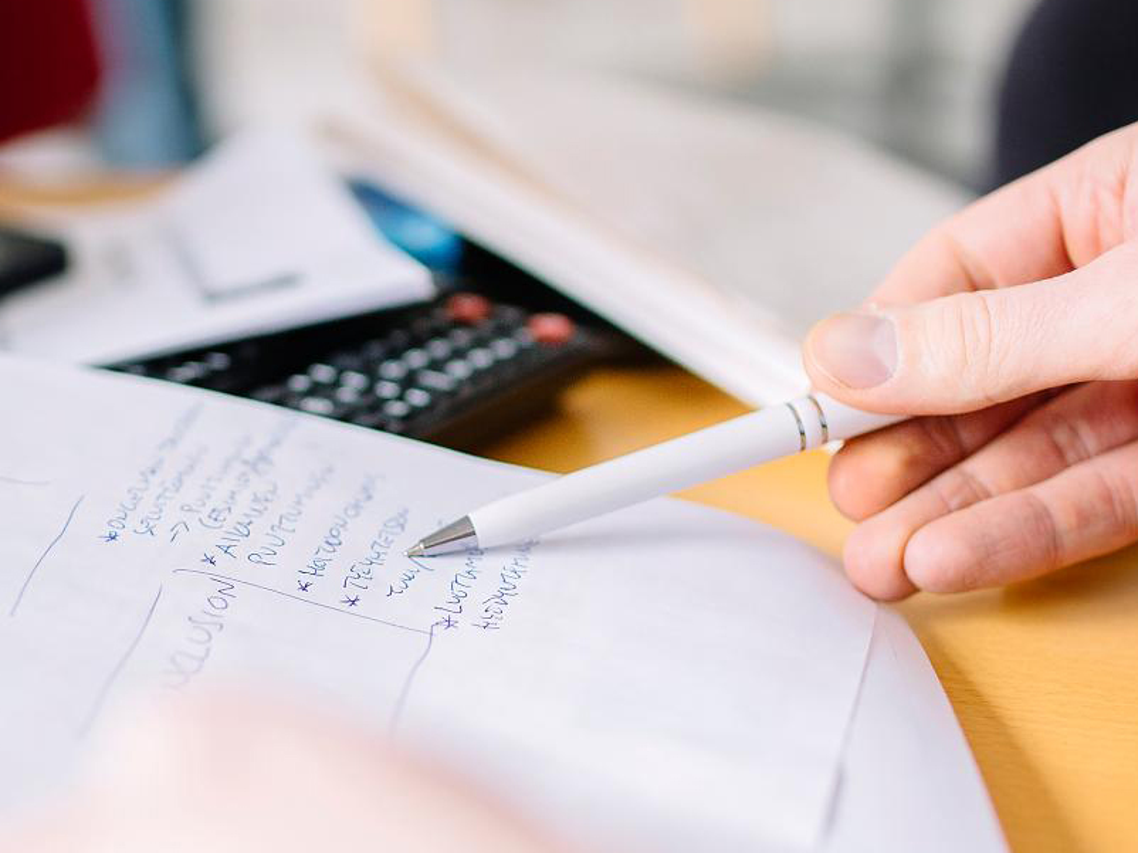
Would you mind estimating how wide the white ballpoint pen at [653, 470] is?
0.9 cm or so.
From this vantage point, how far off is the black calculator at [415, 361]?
Maybe 43.4 cm.
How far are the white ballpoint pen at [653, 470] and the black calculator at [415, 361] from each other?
Straight line: 9.8 cm.
